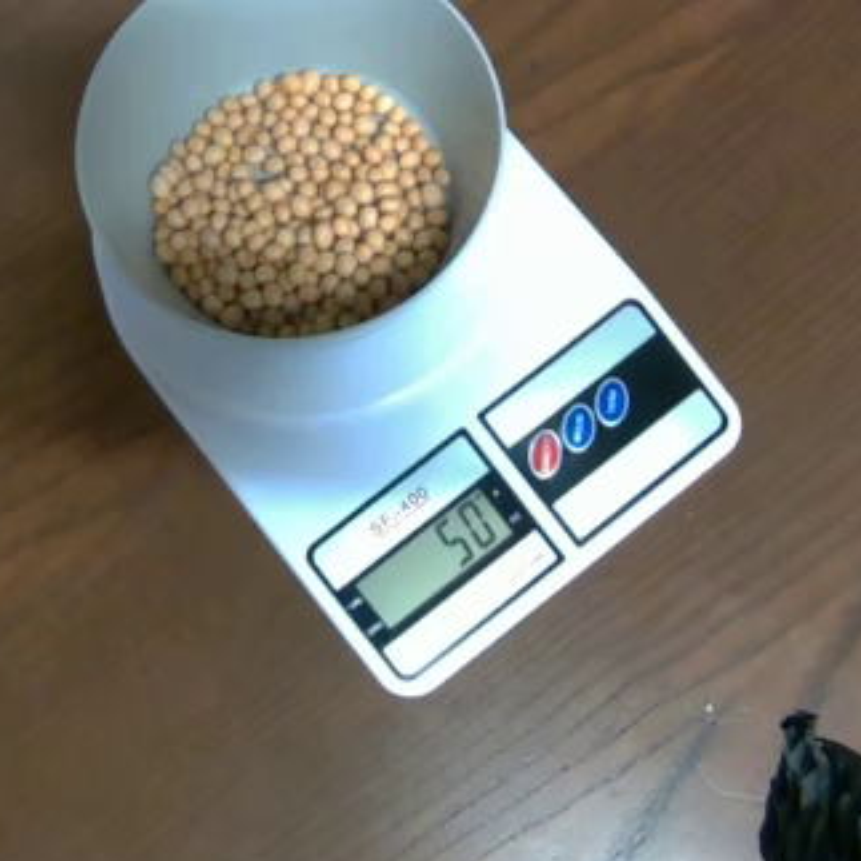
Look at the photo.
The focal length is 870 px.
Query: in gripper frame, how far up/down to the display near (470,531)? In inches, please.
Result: 2.7 inches down
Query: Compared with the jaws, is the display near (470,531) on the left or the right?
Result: Right
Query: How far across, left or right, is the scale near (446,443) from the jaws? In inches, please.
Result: 1.0 inches right
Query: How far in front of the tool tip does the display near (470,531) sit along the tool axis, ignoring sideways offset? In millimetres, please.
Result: 179 millimetres
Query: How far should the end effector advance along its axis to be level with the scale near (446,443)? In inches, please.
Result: 7.6 inches
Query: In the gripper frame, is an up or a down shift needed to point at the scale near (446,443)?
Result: Down
